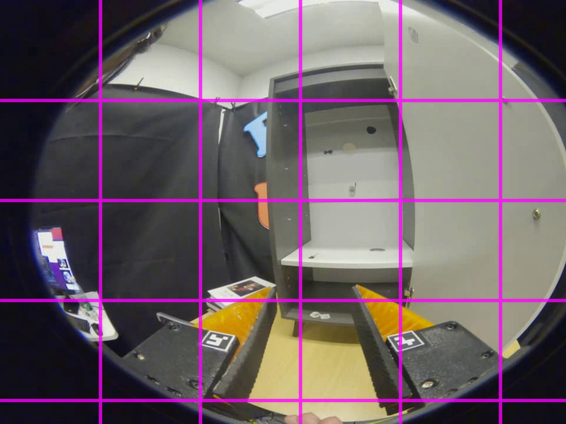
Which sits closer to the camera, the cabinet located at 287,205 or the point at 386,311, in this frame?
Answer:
the point at 386,311
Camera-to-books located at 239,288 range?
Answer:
765 millimetres
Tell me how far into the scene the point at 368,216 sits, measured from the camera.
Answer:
648 millimetres
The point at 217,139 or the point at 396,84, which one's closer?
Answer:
the point at 396,84
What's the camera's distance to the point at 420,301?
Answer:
275 millimetres
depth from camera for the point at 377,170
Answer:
621 millimetres
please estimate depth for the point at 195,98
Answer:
995 millimetres
